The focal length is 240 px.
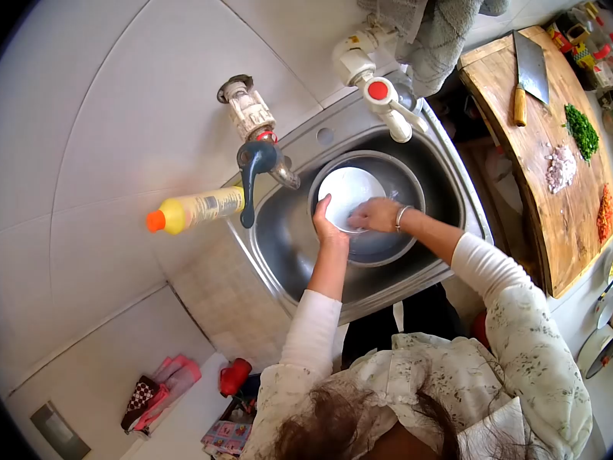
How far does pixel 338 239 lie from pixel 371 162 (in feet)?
0.61

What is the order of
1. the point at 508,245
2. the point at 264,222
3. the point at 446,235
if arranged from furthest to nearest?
the point at 508,245
the point at 264,222
the point at 446,235

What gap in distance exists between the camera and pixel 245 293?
58.26 inches

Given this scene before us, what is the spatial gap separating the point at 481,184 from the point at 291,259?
93.6cm

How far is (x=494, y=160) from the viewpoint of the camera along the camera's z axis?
0.66 meters

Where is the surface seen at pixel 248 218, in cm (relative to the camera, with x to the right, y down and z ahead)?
(-4.3, -0.9, 17.1)

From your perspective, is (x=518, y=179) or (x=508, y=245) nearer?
(x=518, y=179)

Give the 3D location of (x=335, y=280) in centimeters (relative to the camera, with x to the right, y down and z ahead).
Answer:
(5.3, 9.2, 42.6)

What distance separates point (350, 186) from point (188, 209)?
365 mm

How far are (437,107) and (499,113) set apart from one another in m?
0.60

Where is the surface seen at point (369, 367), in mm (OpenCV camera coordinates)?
(82, 184, 270)

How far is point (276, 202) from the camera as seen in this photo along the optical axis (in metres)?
0.55

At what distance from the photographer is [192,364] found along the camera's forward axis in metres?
1.33

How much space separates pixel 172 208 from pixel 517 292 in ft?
1.54

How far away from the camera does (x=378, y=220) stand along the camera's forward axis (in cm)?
41.4

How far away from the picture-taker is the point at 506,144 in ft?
1.14

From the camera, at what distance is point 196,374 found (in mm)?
1294

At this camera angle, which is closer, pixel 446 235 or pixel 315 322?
pixel 446 235

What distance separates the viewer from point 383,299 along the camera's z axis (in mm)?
455

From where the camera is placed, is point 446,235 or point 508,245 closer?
point 446,235

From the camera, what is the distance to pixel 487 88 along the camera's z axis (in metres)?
0.32

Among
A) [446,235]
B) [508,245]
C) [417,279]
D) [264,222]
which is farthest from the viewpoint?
[508,245]

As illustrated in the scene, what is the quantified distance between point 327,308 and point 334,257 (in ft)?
0.33
